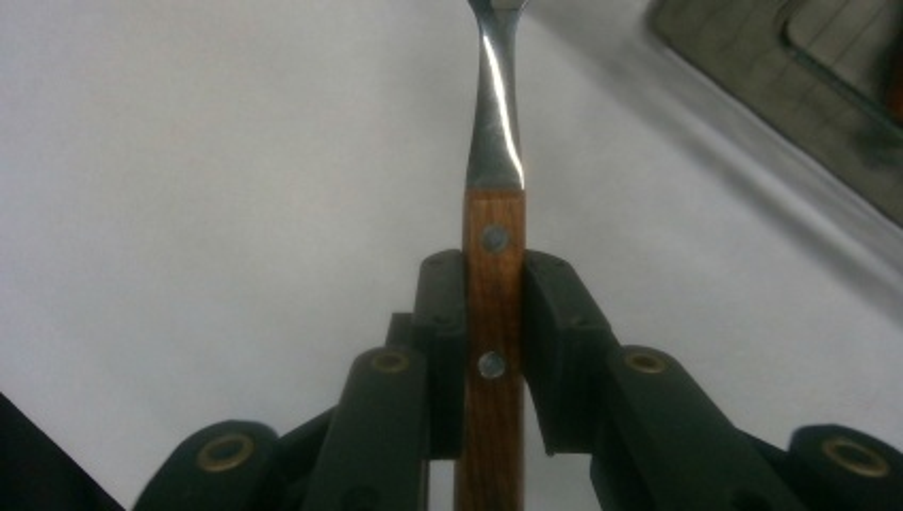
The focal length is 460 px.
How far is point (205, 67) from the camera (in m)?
0.168
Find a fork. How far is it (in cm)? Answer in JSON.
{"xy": [490, 265], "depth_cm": 8.3}
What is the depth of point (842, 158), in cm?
14.5
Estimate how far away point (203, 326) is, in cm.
15.8
